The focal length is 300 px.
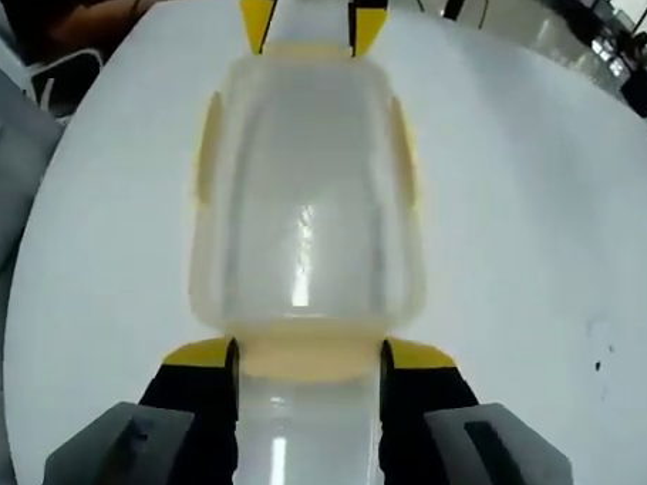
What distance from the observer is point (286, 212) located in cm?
21.0

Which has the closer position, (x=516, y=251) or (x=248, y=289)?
(x=248, y=289)

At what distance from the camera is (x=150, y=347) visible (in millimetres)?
176

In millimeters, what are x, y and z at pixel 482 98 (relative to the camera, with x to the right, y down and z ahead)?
(190, -161, 287)

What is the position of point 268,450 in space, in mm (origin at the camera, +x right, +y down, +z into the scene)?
(-34, 141, 165)

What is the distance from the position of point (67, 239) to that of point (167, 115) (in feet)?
0.485

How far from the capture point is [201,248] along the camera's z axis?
0.202m

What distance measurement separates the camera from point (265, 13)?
0.467 ft

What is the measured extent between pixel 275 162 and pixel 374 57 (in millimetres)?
184

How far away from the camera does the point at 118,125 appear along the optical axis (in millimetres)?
228

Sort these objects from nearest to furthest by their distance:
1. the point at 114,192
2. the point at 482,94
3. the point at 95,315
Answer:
the point at 95,315 < the point at 114,192 < the point at 482,94

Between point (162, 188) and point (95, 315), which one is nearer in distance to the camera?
point (95, 315)

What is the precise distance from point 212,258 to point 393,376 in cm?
15.4

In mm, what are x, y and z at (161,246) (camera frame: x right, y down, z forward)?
(-119, 6, 199)

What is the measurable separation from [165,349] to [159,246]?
2.96 inches

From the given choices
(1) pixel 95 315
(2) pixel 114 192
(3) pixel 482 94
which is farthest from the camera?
(3) pixel 482 94

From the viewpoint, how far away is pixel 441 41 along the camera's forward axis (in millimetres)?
318

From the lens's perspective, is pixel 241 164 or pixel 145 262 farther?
pixel 241 164

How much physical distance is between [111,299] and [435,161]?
28.9 centimetres

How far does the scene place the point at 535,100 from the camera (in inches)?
12.11

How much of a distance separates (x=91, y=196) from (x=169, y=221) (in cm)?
8.8

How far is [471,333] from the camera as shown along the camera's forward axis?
0.666 ft

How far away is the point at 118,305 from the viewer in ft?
0.595
